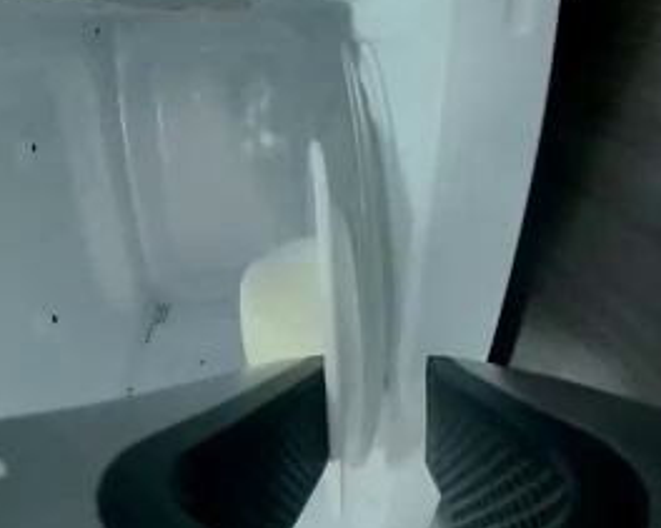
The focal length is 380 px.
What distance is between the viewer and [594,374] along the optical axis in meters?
0.09

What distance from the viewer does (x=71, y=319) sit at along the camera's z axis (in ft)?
0.87

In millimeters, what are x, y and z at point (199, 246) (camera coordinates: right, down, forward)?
(-136, -15, 391)

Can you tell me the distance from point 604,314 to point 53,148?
12.47 inches

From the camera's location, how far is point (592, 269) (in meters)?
0.09

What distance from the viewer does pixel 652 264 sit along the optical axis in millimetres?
68

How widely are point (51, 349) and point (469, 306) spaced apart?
0.27 meters

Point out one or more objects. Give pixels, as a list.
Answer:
- thin clear dish (361,271)

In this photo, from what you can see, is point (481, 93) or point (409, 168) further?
point (409, 168)

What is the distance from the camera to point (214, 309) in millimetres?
413

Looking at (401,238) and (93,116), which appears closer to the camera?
(401,238)

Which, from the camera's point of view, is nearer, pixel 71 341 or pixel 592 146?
pixel 592 146

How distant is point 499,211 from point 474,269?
0.02 metres

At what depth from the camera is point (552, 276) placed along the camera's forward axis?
10.5 centimetres

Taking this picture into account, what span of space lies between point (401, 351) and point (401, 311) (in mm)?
16

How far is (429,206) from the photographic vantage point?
0.09 m

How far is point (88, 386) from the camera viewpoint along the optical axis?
276 mm

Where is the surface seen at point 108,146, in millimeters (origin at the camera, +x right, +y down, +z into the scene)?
(-195, -94, 300)
